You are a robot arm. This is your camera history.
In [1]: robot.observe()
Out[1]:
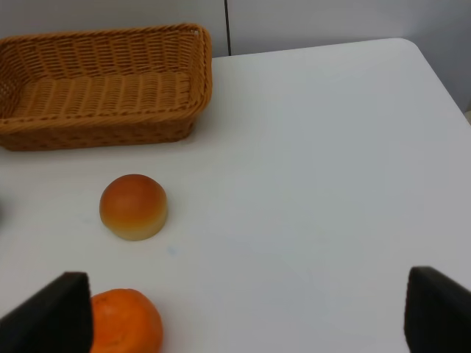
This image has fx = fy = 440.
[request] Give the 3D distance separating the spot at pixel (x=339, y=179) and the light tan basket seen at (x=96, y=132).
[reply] 11.0 inches.
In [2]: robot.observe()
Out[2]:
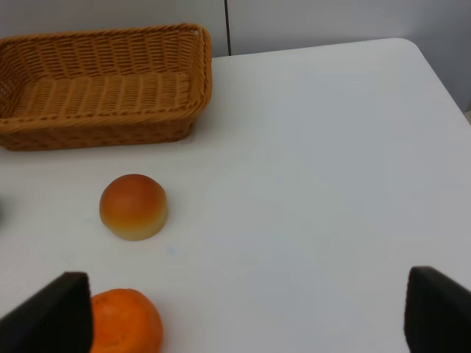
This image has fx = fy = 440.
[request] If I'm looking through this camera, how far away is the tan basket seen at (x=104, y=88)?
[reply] 24.8 inches.
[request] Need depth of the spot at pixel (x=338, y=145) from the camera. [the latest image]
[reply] 20.7 inches.
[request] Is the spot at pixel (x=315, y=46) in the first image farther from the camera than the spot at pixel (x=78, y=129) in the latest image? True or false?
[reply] True.
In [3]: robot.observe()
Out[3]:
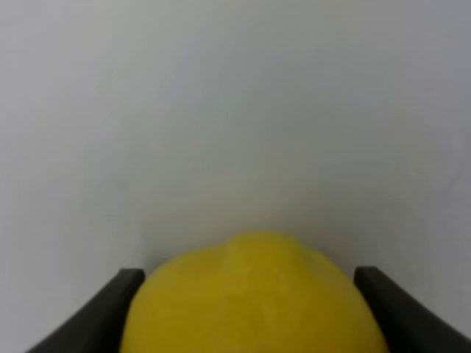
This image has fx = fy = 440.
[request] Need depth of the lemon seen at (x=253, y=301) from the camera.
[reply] 3.4 inches.
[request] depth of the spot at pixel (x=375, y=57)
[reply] 4.5 inches.
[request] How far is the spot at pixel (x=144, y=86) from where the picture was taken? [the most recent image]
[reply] 4.5 inches.
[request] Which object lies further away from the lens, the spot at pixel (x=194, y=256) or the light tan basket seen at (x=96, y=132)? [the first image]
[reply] The light tan basket seen at (x=96, y=132).
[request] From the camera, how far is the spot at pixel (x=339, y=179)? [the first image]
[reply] 19.3 inches.
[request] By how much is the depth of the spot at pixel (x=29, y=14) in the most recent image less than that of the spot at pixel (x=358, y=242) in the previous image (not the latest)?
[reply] 12.9 inches.
